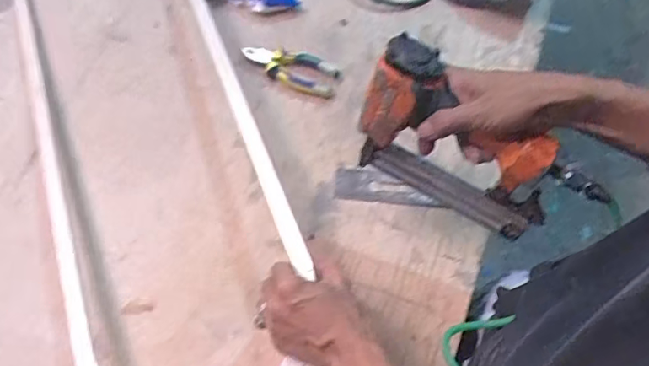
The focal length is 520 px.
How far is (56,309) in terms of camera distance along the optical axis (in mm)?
704

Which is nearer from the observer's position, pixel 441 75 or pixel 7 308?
pixel 441 75

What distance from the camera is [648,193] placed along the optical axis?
494 millimetres

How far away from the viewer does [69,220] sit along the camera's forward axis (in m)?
0.724

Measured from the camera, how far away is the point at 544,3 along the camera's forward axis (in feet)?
2.477

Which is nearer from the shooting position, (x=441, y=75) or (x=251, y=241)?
(x=441, y=75)

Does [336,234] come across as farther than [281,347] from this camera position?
Yes

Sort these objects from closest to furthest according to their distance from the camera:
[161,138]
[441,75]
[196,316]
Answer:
[441,75] → [196,316] → [161,138]

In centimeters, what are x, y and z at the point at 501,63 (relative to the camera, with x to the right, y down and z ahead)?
(25.3, -17.0, 74.9)

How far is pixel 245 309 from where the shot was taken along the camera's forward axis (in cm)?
68.0

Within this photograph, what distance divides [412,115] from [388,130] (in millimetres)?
37

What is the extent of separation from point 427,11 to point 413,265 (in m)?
0.373

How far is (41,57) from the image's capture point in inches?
33.55

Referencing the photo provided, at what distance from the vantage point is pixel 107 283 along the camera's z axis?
695mm

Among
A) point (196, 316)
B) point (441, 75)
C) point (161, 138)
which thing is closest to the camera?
point (441, 75)

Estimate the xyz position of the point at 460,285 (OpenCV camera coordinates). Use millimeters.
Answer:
(172, 129, 662)

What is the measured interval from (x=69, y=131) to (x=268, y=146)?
1.018 ft

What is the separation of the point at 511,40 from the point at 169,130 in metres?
0.511

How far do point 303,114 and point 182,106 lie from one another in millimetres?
179

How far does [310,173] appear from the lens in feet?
2.371

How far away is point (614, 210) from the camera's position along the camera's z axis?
1.665ft

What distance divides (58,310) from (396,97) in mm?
532

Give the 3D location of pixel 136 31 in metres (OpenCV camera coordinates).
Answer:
(-0.287, -0.230, 0.798)
